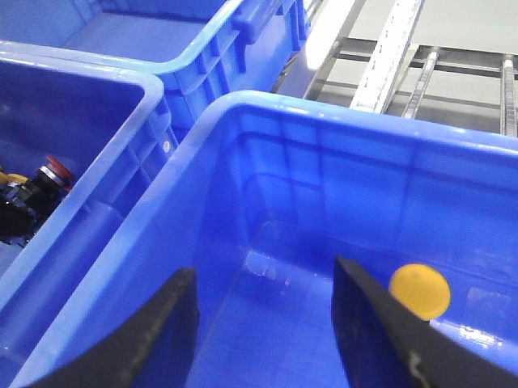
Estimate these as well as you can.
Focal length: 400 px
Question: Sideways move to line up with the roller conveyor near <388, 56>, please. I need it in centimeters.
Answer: right by 16.1 cm

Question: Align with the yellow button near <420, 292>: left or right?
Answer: right

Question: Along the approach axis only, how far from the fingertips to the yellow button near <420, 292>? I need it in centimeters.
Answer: 11.8 cm

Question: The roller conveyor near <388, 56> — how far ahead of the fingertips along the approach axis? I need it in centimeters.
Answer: 41.4 cm

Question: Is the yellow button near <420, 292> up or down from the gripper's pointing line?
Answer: down

